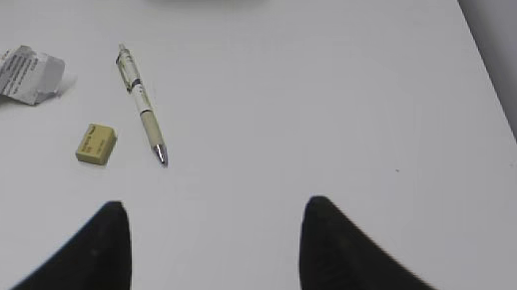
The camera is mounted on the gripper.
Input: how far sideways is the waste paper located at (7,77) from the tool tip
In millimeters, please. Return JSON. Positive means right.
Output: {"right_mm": -174}
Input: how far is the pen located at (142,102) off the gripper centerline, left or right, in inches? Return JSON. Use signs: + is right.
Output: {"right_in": -2.4}
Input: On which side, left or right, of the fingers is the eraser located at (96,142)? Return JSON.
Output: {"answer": "left"}
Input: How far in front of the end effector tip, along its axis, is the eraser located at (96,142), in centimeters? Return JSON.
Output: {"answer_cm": 26.4}
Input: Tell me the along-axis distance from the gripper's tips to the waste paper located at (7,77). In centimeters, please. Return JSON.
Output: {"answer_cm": 30.6}
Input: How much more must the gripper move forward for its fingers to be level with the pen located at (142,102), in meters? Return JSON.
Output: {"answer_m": 0.307}
